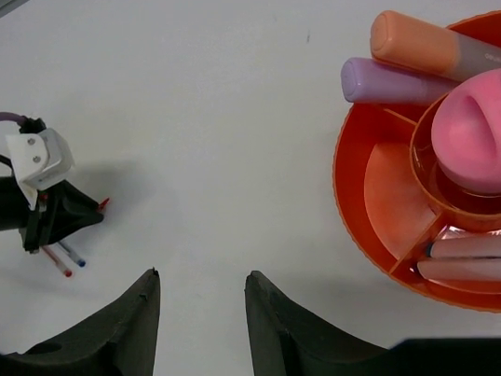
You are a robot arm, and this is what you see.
Question: Along the approach vector, what's the offset from the TCP to the orange-grey marker located at (436, 47)? Round it. Tell me briefly.
Answer: The orange-grey marker located at (436, 47) is 4 inches ahead.

Question: hmm, the lilac marker located at (389, 84)... left of my hand or right? Tell me briefly.
Answer: From what I can see, right.

Question: How far in front of the tool tip does the orange bowl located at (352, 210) sit along the gripper's pointing direction, ignoring sideways offset? Round it. Tell me briefly.
Answer: Approx. 3 inches.

Question: sideways offset the pink-capped bottle vs gripper
Round it. Tell me briefly.
Answer: 4 inches right or so.

Question: gripper pushed 2 inches where it points... still short of the lilac marker located at (389, 84)?
Answer: yes

Question: Which direction, left or right, aligns the end effector with the orange-grey marker located at (436, 47)? Tell me briefly.
Answer: right

Question: Is the pink-capped bottle beyond where the jaws end up after a 0.5 inches advance along their pointing direction?
Answer: yes

